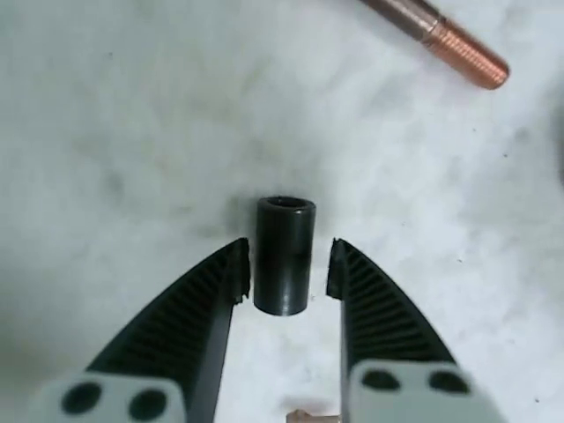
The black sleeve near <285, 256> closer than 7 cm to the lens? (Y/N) N
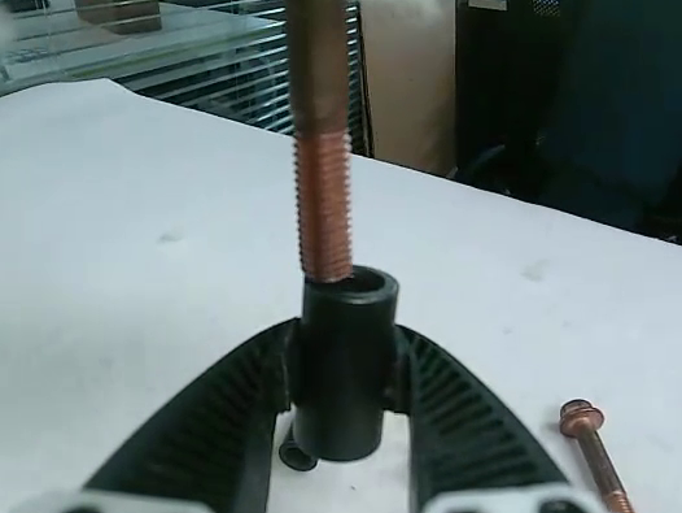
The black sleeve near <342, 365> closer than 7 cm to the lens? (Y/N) N
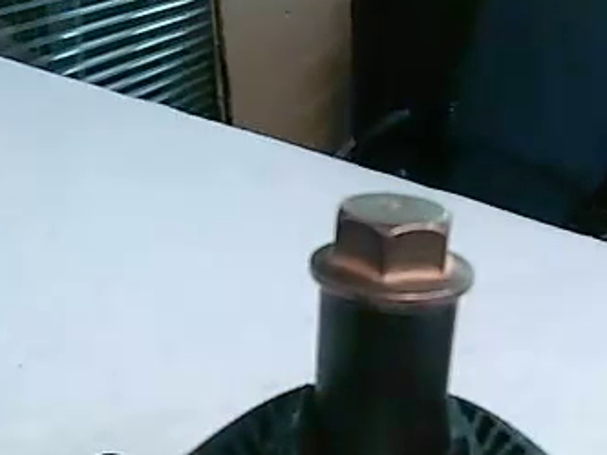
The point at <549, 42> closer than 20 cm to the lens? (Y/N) N
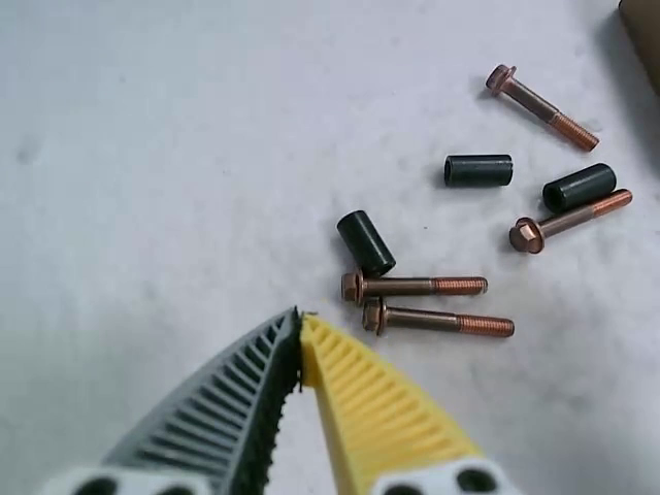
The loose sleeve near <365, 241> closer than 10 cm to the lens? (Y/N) N
